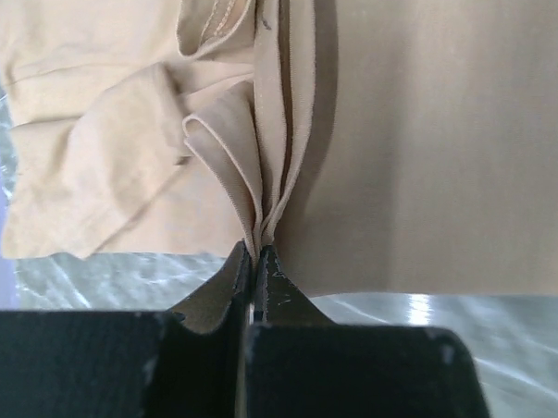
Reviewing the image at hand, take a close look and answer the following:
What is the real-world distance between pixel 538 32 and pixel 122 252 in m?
0.295

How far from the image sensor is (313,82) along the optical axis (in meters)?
0.157

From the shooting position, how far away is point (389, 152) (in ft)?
0.591

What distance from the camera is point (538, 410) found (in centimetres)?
17.4

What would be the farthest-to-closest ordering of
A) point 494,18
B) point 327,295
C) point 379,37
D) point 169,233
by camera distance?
point 169,233
point 327,295
point 379,37
point 494,18

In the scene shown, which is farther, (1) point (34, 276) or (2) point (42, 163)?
(1) point (34, 276)

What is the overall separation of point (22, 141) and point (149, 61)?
13.6 cm

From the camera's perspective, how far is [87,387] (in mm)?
30

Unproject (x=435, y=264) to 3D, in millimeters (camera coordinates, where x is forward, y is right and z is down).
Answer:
(182, 78, 28)

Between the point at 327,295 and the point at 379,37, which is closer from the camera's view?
the point at 379,37

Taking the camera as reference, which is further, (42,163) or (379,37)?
(42,163)

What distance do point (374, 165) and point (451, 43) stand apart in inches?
2.50

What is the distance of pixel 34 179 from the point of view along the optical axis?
296mm

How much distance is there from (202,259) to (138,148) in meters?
0.088

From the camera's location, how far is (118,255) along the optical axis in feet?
0.990

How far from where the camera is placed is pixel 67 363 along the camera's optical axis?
31 mm

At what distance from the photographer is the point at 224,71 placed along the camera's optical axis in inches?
8.16

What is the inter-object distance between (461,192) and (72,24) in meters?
0.308

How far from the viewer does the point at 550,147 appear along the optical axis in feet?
0.499

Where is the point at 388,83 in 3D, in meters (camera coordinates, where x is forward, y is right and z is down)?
(0.174, 0.052, -0.060)

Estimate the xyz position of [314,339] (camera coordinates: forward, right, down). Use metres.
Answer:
(0.033, 0.003, 0.012)

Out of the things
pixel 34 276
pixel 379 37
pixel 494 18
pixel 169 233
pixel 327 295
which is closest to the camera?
pixel 494 18

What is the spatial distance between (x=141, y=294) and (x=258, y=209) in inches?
7.58
